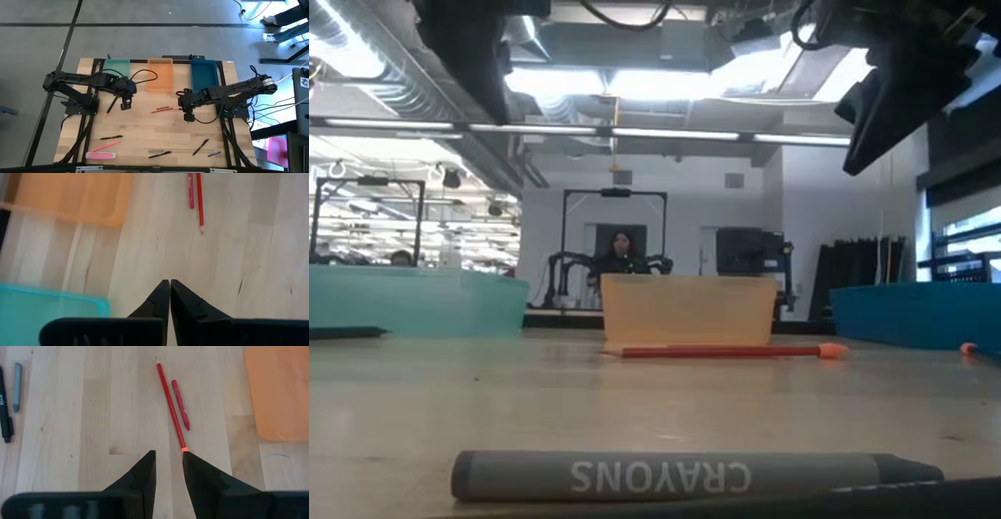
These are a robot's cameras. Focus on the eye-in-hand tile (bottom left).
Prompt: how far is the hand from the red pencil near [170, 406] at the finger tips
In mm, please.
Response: Roughly 160 millimeters.

